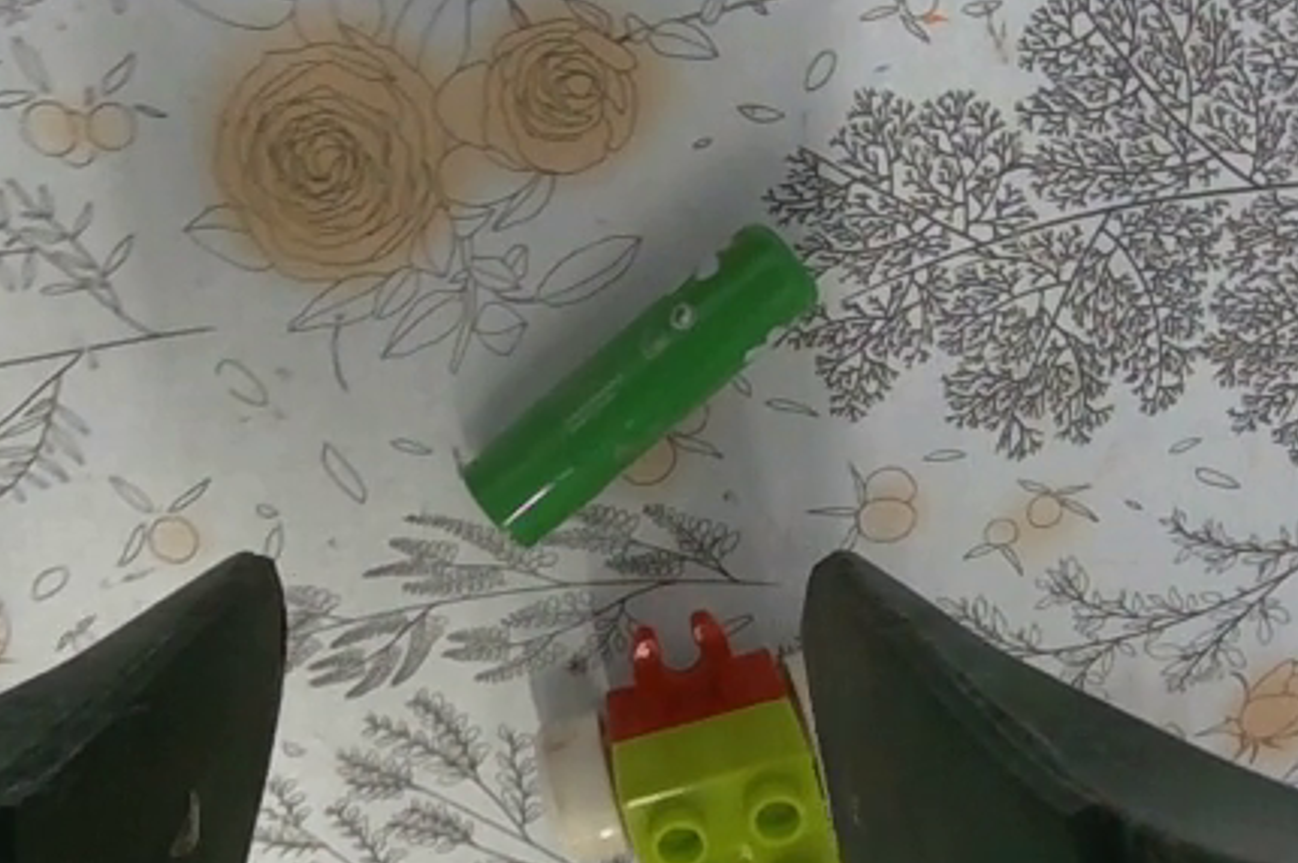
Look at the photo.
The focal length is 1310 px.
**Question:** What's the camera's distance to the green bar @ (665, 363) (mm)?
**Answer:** 221mm

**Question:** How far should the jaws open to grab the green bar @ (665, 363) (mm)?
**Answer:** 18mm

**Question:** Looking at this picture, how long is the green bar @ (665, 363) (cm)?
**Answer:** 6.8cm

